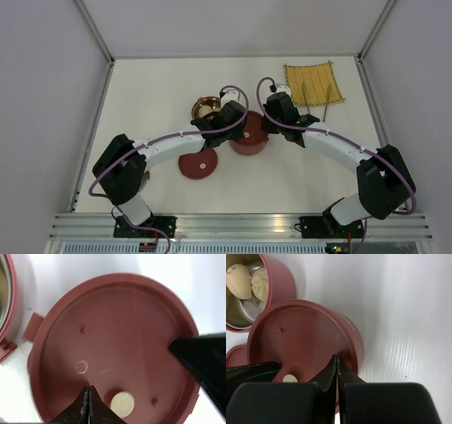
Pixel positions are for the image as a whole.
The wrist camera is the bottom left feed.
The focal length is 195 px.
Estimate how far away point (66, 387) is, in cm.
14.5
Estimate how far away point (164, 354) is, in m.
0.166
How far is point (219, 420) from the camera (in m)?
0.309
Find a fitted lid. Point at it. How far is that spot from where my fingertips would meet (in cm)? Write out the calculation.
Where the fingertips would meet: at (87, 390), depth ~ 14.9 cm
Fitted lid: at (126, 335), depth ~ 15.4 cm
Ahead = object depth - fingertip depth = 15.4 - 14.9 = 0.5 cm
Right of the fingertips ~ 3.1 cm
Down from the fingertips ~ -4.3 cm
Straight-line distance = sqrt(ahead**2 + right**2 + down**2) = sqrt(0.5**2 + 3.1**2 + (-4.3)**2) = 5.3 cm
